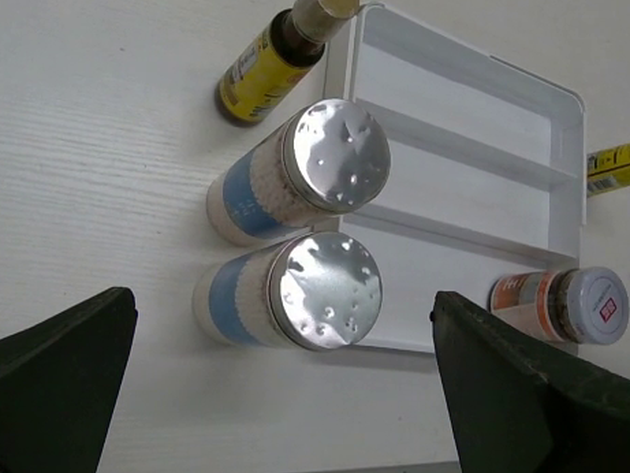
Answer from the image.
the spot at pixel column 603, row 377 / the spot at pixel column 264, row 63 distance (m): 0.29
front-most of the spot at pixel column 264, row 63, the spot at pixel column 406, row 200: spot at pixel column 264, row 63
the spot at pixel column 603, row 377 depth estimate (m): 0.09
